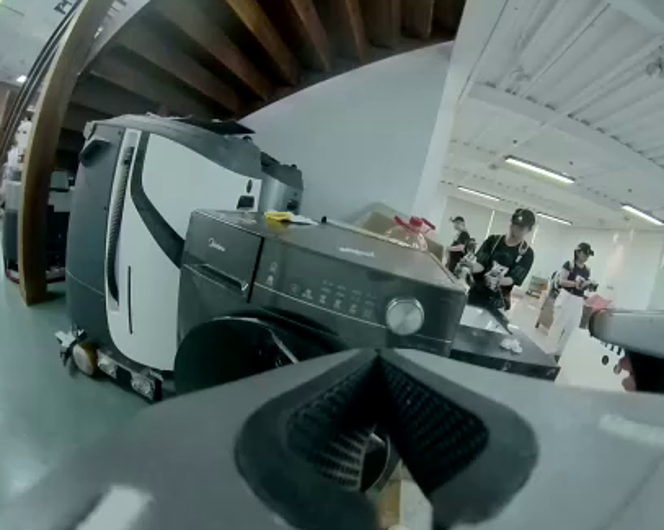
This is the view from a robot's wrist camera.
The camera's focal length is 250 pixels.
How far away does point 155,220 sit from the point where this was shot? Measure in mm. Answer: about 677 millimetres
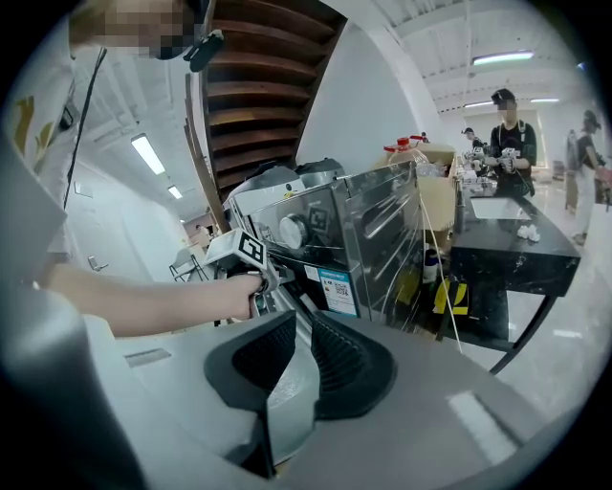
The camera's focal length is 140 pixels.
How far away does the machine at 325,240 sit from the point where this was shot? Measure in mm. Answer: about 229 millimetres
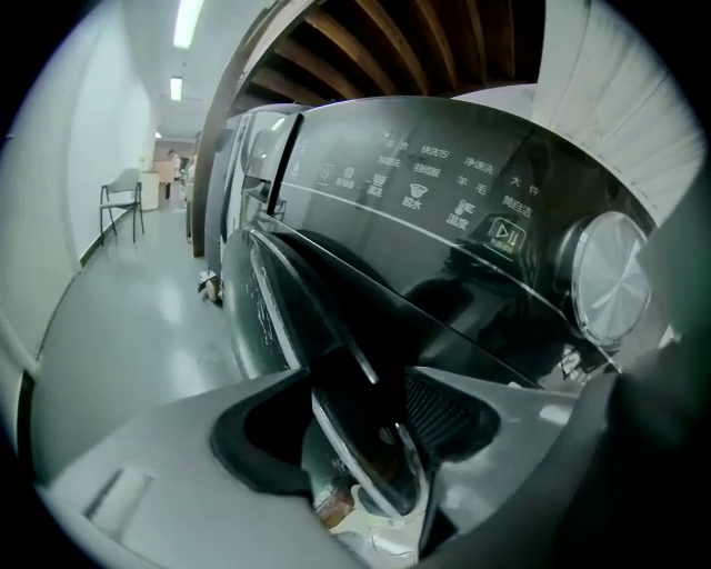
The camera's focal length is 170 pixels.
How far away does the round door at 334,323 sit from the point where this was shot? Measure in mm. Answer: about 105 millimetres
